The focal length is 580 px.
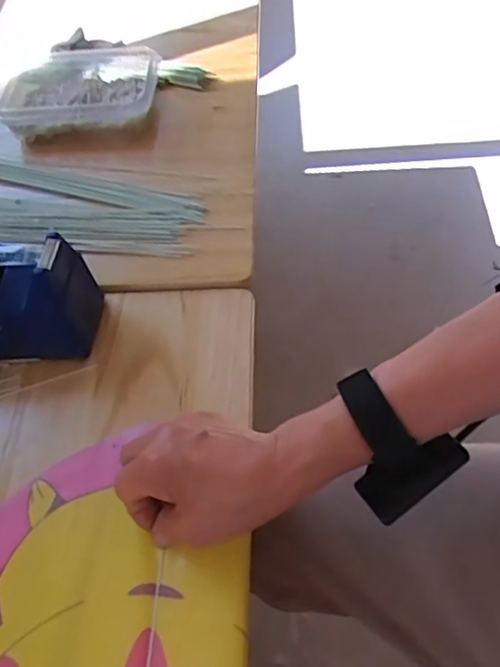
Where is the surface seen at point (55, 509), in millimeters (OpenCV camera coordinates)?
(-142, 128, 425)

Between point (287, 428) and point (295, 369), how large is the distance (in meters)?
0.757

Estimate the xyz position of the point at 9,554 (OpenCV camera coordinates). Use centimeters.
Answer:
(-16.9, 15.5, 40.9)

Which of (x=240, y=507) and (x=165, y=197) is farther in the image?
(x=165, y=197)

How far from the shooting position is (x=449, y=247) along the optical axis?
120.3 centimetres

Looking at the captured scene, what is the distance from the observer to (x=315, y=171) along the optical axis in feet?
4.496

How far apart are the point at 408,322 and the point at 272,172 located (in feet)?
1.583

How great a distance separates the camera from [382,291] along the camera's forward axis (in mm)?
1147

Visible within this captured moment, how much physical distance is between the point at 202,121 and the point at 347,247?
539 mm

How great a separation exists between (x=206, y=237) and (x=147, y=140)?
6.89 inches

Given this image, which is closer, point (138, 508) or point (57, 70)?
point (138, 508)

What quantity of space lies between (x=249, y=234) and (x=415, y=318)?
2.198 ft

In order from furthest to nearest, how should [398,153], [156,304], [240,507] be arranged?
[398,153]
[156,304]
[240,507]

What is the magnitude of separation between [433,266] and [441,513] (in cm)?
84.4

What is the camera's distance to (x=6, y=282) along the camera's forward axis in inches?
17.89

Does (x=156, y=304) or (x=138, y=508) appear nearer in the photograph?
(x=138, y=508)

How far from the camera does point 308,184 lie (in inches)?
53.09

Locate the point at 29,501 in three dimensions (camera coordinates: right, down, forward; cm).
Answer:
(-16.3, 12.4, 43.0)

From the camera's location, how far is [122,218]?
58.4 centimetres

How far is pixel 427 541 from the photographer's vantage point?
1.304 ft

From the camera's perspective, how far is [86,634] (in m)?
0.376

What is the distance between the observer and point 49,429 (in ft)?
1.526

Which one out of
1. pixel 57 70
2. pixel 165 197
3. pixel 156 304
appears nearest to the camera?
pixel 156 304
